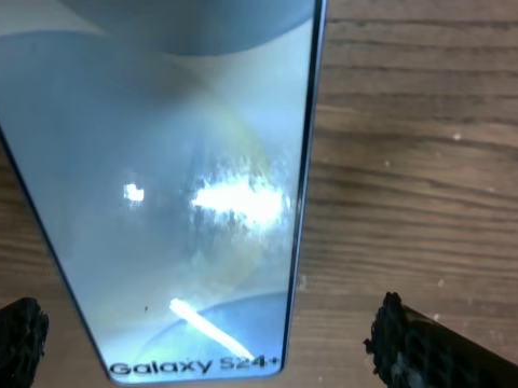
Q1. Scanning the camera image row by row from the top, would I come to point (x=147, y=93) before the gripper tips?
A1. yes

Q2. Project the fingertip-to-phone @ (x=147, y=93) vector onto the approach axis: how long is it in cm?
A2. 0.9 centimeters

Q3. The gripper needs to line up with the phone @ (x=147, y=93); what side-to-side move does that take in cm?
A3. 1.4 centimeters to the left

